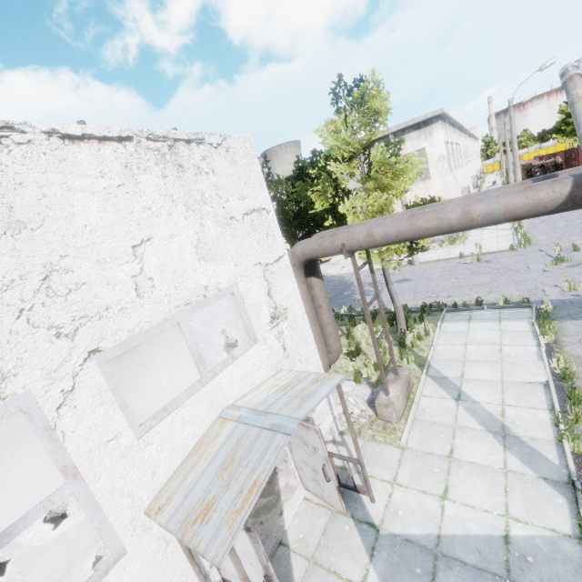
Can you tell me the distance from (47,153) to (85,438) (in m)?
3.46

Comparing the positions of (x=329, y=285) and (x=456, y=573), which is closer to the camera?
(x=456, y=573)

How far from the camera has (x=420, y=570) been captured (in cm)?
485

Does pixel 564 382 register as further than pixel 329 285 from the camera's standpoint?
No

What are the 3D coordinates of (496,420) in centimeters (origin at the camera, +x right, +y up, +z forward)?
(501, -316, 711)

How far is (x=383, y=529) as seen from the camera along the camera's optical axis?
559cm

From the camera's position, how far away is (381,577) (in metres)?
4.91

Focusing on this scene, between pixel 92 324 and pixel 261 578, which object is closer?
pixel 92 324

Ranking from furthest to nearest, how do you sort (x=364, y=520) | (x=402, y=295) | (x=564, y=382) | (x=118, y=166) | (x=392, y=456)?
(x=402, y=295)
(x=564, y=382)
(x=392, y=456)
(x=364, y=520)
(x=118, y=166)

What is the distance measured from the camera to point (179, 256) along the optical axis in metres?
4.76

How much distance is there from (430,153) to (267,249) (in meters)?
23.2

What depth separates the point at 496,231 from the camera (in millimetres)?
23438

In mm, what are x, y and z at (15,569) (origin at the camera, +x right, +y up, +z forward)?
(-6691, -6780, 7078)

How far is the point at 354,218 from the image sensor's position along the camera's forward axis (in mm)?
9328

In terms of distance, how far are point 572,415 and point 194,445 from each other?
27.0 feet

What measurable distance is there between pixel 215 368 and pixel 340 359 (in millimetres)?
7305

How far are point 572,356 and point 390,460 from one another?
626 cm

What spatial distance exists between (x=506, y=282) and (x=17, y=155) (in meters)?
17.4

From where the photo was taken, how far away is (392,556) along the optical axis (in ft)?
16.9

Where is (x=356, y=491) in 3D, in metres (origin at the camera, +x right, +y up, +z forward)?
(1.40, -4.33, 6.28)

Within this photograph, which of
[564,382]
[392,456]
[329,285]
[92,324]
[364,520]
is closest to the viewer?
[92,324]

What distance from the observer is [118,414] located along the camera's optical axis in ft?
12.6

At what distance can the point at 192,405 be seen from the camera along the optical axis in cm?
469
